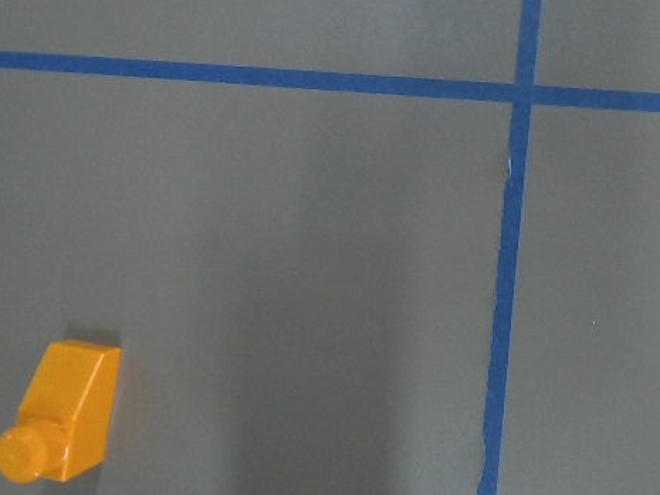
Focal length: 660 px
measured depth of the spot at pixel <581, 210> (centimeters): 33.6
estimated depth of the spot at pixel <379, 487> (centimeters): 34.9
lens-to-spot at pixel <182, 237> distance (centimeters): 37.0
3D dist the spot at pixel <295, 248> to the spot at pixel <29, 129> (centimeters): 16.9
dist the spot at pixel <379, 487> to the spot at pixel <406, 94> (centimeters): 21.1
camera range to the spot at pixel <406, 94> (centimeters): 35.2
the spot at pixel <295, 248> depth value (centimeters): 36.0
